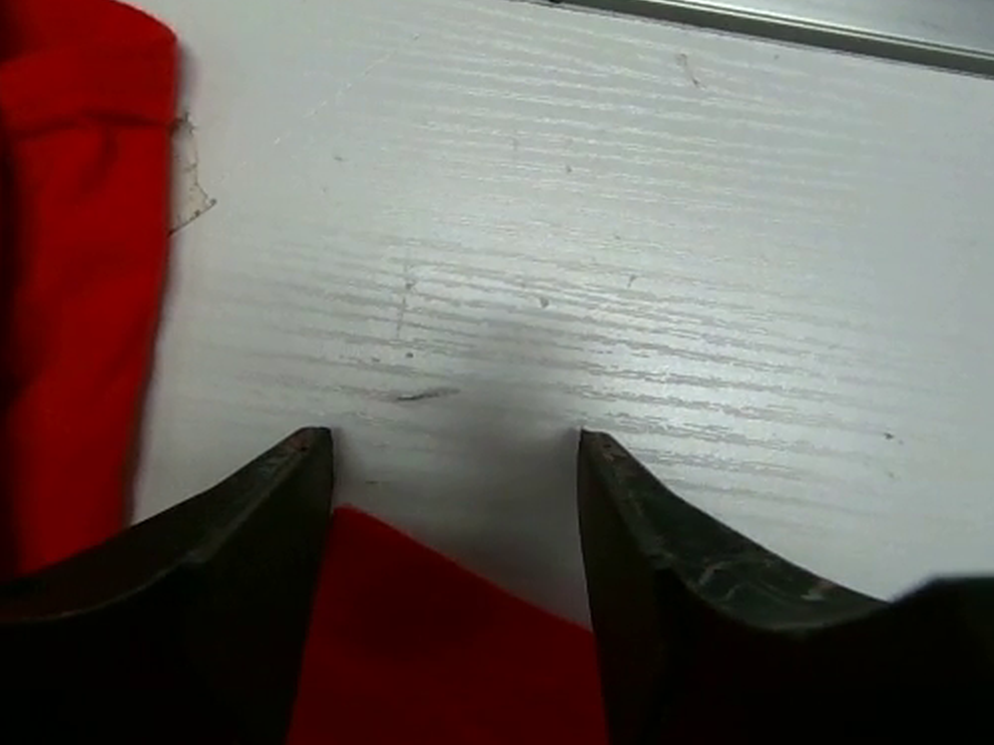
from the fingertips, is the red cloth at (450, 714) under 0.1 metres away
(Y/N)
Y

